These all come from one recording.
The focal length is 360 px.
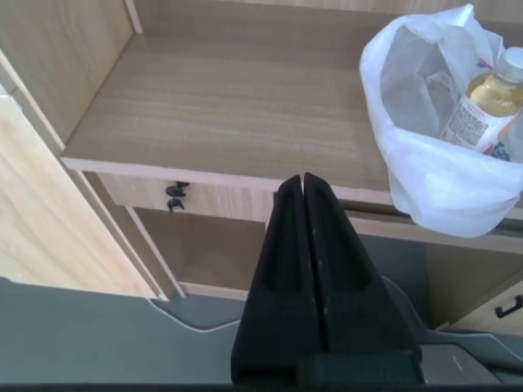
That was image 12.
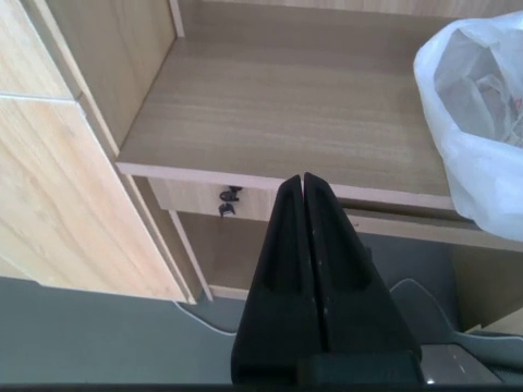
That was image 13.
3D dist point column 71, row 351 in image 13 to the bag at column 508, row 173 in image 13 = 117.9cm.
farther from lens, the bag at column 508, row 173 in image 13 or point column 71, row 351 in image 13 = Point column 71, row 351 in image 13.
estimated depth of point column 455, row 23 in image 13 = 55.3cm.
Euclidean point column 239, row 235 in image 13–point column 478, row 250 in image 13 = 71.9cm.
